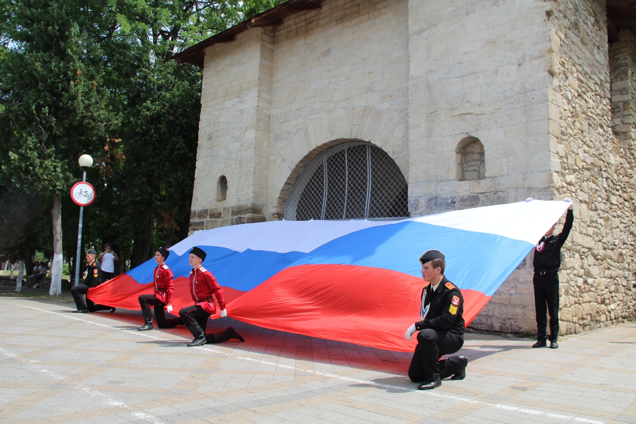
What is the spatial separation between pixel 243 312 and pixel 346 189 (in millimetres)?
5318

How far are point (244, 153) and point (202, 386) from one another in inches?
336

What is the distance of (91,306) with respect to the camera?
386 inches

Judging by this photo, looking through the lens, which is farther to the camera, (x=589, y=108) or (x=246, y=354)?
(x=589, y=108)

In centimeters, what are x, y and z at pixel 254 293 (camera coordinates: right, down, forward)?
(-84, 107, 654)

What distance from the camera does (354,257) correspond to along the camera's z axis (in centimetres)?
638

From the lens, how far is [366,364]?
5.44 meters

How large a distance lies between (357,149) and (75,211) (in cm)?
1238

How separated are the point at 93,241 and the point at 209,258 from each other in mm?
12597

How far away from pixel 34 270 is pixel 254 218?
16801 millimetres

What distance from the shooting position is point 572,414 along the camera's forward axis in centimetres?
345

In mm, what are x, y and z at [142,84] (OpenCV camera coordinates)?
(-5673, -4124, 16094)

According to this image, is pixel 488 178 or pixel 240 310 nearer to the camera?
pixel 240 310

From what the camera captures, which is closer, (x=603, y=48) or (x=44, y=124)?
(x=603, y=48)

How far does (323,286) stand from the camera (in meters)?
6.18

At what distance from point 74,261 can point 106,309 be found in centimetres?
1599

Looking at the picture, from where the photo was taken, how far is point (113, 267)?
1264 cm

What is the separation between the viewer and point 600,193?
30.1ft

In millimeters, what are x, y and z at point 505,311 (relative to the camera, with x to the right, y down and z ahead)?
(2857, 1517, 7609)

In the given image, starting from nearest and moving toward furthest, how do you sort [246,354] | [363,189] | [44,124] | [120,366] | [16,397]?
[16,397] < [120,366] < [246,354] < [363,189] < [44,124]

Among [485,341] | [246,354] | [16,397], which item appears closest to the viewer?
[16,397]

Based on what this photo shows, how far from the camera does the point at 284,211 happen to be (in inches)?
472

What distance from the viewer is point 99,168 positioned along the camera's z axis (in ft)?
56.0
